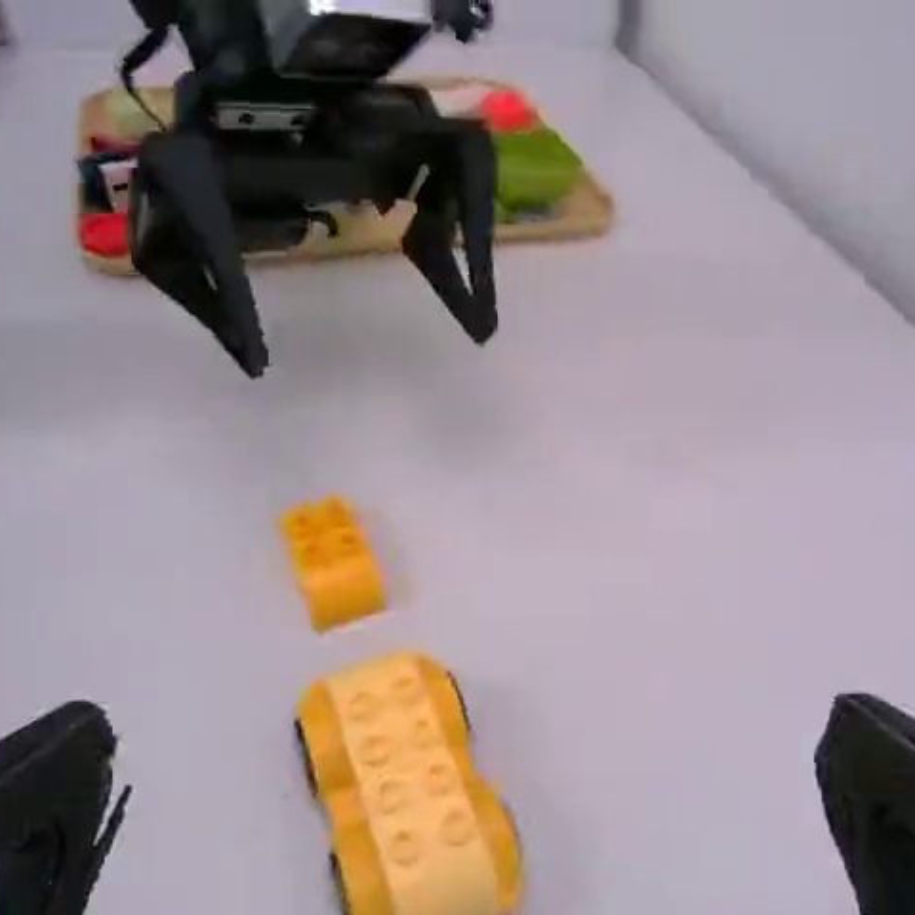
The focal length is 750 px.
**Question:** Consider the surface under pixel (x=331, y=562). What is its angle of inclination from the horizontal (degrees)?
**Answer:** 7 degrees.

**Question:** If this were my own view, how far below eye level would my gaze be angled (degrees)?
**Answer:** 47 degrees.

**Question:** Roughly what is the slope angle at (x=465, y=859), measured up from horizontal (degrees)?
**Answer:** 10 degrees.

